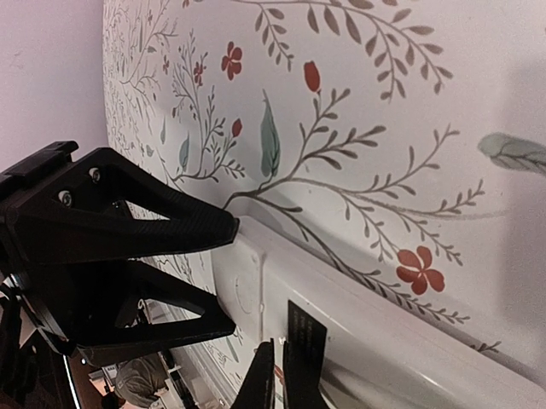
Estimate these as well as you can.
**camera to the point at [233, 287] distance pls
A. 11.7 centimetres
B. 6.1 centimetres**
A

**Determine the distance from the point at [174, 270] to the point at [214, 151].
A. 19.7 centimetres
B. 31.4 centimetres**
A

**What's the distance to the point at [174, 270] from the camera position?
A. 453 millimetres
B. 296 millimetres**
B

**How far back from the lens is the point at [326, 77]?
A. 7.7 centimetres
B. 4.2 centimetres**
A

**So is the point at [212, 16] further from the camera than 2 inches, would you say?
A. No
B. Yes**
B

